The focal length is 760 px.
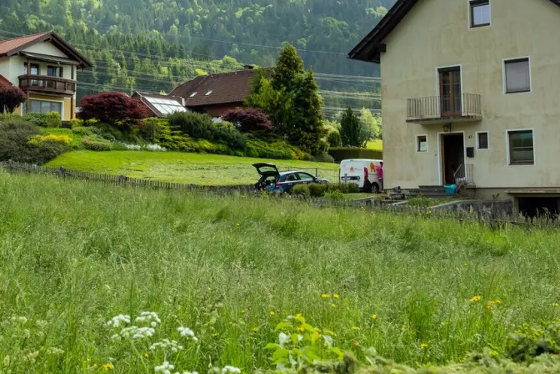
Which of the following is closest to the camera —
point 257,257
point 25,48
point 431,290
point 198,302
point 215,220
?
point 198,302

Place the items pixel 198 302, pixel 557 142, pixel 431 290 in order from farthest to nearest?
1. pixel 557 142
2. pixel 431 290
3. pixel 198 302

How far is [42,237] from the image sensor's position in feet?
29.8

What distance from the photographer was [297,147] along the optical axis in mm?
58372

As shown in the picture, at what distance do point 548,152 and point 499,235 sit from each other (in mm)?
16336

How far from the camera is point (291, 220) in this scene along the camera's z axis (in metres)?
14.3

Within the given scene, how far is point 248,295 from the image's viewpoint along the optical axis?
6.60m

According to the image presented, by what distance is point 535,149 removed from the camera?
30.6 meters

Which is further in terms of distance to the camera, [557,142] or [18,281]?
[557,142]

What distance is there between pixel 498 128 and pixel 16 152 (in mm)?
22597

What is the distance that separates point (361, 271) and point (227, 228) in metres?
3.90

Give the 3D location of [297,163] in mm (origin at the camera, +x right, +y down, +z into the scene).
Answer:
(1006, -1620, 50670)

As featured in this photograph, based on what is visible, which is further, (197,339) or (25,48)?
(25,48)

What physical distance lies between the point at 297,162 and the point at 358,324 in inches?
1803

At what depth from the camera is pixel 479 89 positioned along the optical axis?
1247 inches

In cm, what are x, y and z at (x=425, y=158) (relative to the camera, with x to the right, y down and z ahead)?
(600, -130, 3345)

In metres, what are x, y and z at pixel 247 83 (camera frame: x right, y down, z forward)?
(-3.34, -10.33, 76.25)

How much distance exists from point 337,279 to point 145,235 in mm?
2952

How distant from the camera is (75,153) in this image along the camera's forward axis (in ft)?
131

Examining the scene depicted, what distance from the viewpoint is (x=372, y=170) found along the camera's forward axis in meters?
38.0

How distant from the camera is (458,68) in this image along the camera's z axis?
3226cm

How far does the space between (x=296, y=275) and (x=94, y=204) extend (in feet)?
17.8

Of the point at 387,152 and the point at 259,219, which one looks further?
the point at 387,152
